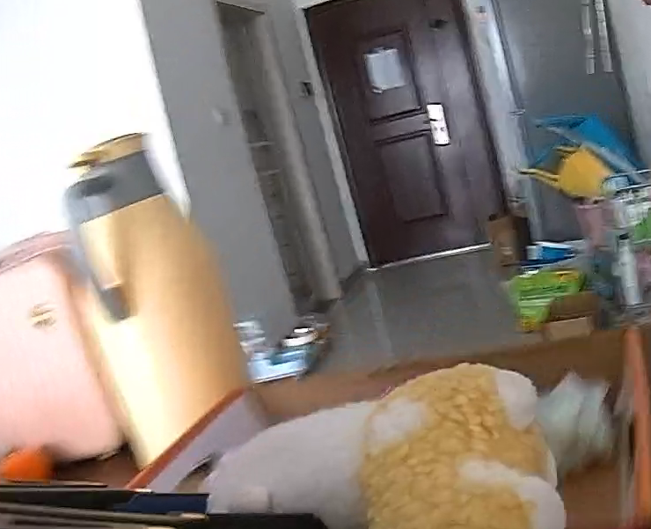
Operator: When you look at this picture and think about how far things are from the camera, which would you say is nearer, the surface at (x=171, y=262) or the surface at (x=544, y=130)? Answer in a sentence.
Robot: Measured from the camera, the closer of the surface at (x=171, y=262) and the surface at (x=544, y=130) is the surface at (x=171, y=262).
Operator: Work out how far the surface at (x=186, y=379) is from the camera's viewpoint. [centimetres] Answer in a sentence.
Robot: The surface at (x=186, y=379) lies at roughly 58.0 cm from the camera.
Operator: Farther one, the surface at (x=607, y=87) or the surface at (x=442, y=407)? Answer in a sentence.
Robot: Comparing the surface at (x=607, y=87) with the surface at (x=442, y=407), the object at greater depth is the surface at (x=607, y=87).
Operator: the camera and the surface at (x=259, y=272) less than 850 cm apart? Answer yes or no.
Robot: yes
